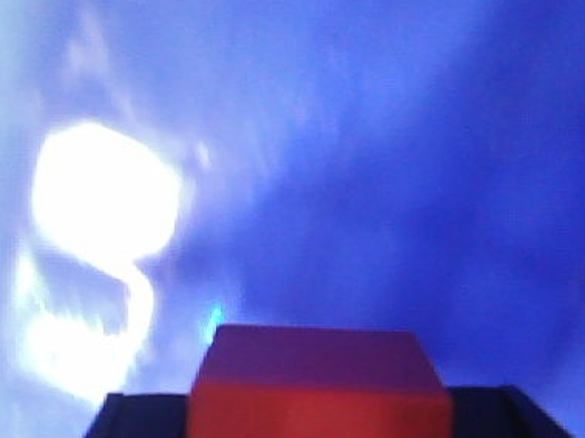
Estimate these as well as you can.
How far is the spot at [121, 304] from me, looking through this camera?
[1] 676 mm [2] 353 mm [3] 185 mm [4] 96 mm
Answer:
[3] 185 mm
Please determine how far apart the spot at [233, 242] and the spot at [87, 320] are.
[1] 21 mm [2] 44 mm [3] 201 mm [4] 94 mm
Answer:
[2] 44 mm
What is the true 3D distance from the spot at [358, 310] to the spot at [502, 73]?
[1] 45 mm [2] 65 mm
Answer:
[2] 65 mm
If I'm looking through this camera, how far away is the spot at [87, 320]?
[1] 185 mm [2] 323 mm [3] 61 mm [4] 106 mm
Answer:
[1] 185 mm
Quick one: depth of the spot at [233, 242]?
[1] 276 mm [2] 453 mm [3] 169 mm
Answer:
[3] 169 mm
